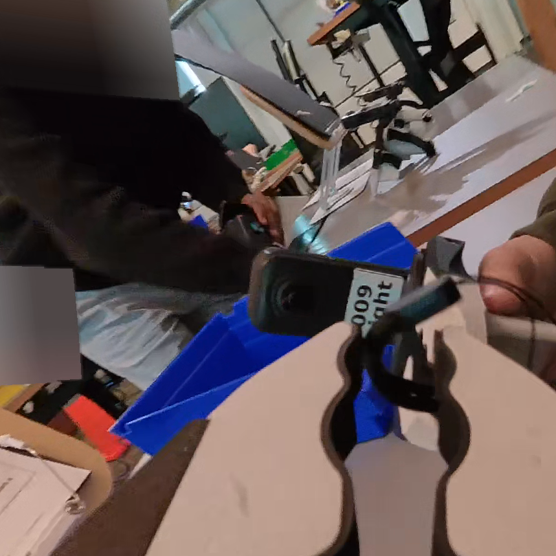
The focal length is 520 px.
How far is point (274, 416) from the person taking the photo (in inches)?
3.69

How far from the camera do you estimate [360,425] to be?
39.5 centimetres

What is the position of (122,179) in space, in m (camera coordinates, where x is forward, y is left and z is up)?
(0.924, 0.215, 0.133)

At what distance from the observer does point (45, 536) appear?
38.5 centimetres

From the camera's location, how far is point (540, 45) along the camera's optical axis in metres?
3.572

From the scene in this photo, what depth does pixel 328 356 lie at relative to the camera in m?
0.111

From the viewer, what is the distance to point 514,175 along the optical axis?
692 mm

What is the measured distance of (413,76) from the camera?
2.971 m

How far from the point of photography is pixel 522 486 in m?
0.069

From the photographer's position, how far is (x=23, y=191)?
87.4 centimetres
